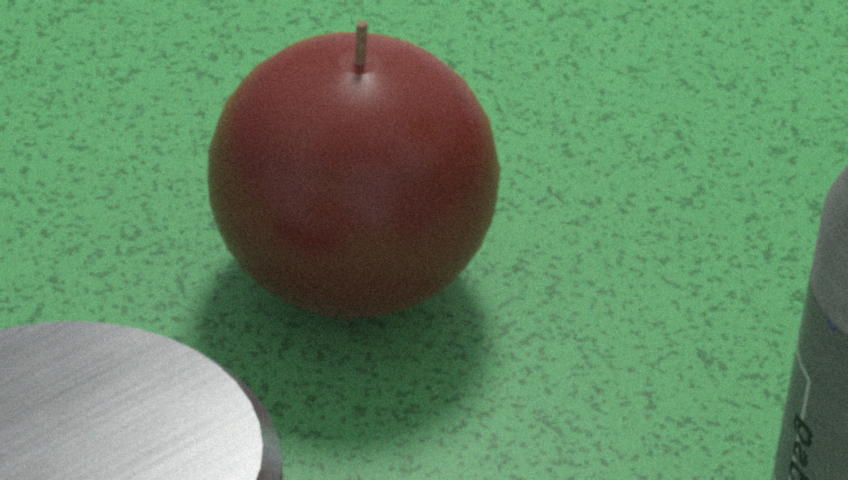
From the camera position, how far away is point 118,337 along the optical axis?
1.820 feet

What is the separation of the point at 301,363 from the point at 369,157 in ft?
0.180

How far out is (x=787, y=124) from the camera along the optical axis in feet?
2.281

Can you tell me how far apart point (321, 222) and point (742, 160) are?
14.4 cm

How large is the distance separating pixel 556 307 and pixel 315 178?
0.078 metres

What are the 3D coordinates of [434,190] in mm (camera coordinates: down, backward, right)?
(-11, -586, 2)

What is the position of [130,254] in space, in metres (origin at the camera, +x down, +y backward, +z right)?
(0.003, -0.634, -0.069)

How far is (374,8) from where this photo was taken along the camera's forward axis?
72.8cm

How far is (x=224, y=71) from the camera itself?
0.699 metres

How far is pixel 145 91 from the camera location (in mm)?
689

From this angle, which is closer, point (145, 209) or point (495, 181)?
point (495, 181)

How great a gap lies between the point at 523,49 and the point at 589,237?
0.273 ft

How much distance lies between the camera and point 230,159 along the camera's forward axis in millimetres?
593

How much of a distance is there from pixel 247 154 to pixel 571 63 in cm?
14.8

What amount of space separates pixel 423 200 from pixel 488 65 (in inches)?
5.16

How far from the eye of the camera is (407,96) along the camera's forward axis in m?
0.588

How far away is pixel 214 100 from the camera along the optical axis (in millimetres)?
688

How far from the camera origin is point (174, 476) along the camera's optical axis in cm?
52.2

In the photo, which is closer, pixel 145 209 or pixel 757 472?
pixel 757 472

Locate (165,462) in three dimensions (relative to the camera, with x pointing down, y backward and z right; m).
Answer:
(0.044, -0.525, -0.051)
